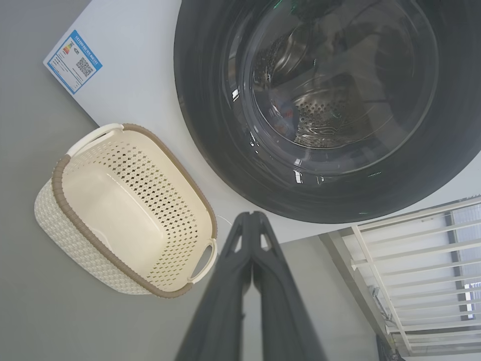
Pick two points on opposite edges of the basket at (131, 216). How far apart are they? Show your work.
Real size ≈ 23.8 cm
Edges: (82, 266), (182, 166)
Size in the image = sqrt((182 - 82)^2 + (266 - 166)^2) = 141 px
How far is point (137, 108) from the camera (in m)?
0.46
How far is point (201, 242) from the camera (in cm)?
51.7
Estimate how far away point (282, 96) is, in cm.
44.2
